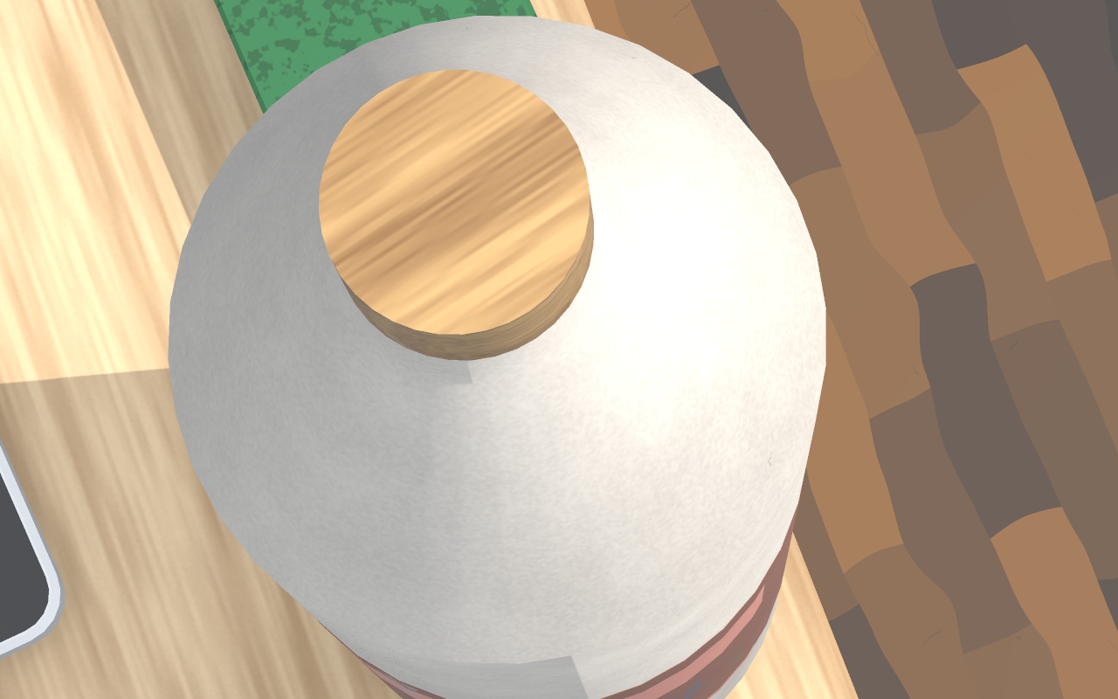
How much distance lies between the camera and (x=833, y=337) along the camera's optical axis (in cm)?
141.4

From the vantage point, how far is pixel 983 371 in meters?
1.409

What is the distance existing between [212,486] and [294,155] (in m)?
0.047

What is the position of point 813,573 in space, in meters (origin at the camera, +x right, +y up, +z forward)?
(0.106, -0.093, 1.396)

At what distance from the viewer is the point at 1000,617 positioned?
1.390m

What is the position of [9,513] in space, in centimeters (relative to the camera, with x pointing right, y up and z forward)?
(-11.0, -3.3, 67.4)

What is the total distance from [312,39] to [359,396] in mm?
262

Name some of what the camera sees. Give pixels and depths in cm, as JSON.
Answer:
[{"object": "bottle", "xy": [507, 363], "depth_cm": 38.8}]

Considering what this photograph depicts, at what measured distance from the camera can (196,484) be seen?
68.2cm

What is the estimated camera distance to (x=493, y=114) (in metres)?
0.373

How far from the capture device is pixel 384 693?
67.3 centimetres

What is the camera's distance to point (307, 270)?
1.328 feet

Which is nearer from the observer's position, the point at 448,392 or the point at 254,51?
the point at 448,392

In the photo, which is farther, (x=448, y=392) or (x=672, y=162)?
(x=672, y=162)

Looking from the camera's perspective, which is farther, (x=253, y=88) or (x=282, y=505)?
(x=253, y=88)

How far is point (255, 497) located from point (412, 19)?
0.775 ft

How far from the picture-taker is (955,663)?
4.551 feet

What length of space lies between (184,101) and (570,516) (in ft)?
0.982
